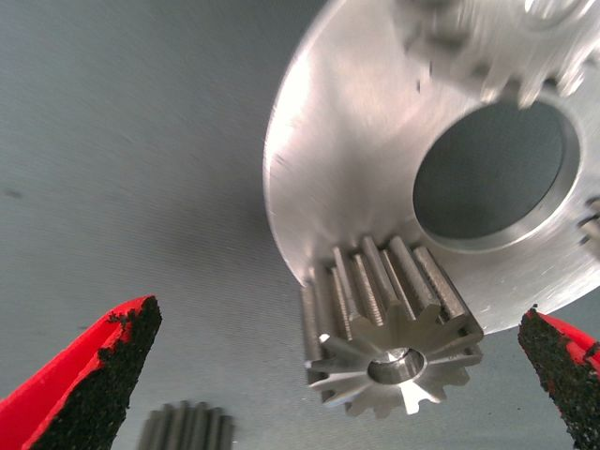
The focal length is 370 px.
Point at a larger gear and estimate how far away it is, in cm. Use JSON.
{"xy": [392, 335], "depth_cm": 9.5}
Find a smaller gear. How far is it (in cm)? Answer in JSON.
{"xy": [517, 44], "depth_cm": 6.5}
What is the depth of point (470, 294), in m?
0.14
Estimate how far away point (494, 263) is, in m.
0.13
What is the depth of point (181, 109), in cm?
9.8
